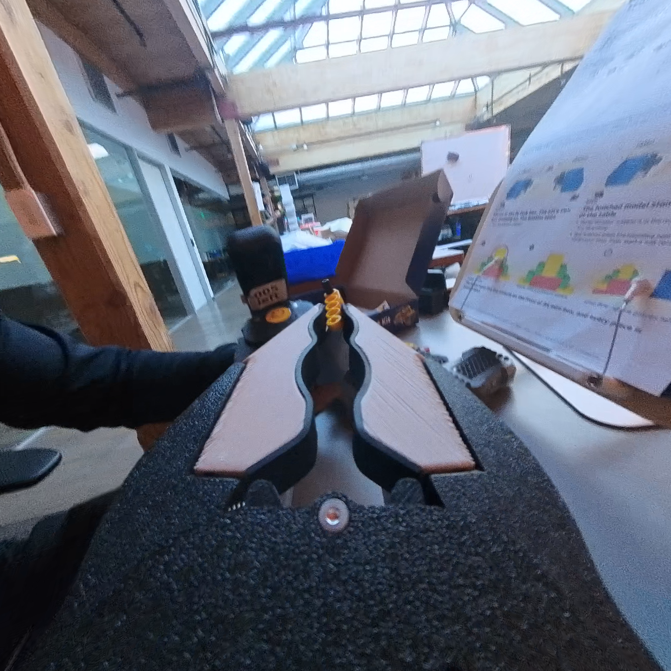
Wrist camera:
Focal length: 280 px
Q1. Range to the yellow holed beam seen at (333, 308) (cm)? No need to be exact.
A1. 14

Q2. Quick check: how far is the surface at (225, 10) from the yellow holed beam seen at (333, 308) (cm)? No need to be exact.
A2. 623

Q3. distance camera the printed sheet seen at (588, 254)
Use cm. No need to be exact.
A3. 28

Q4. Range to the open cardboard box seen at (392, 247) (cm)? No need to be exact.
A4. 71

